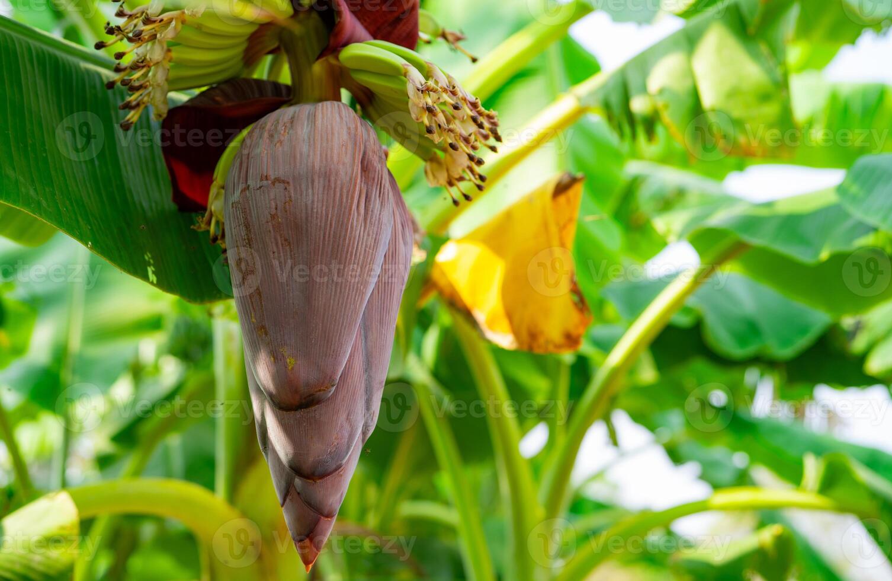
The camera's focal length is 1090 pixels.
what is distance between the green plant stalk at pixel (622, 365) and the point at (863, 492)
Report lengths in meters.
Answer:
0.311
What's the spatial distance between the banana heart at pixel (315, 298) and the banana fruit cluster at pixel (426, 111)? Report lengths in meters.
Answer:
0.126
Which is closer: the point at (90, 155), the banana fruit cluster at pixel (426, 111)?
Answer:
banana fruit cluster at pixel (426, 111)
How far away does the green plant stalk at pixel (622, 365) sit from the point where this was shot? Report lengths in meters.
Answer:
1.231
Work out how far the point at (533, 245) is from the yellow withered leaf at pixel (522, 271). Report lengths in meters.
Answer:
0.026
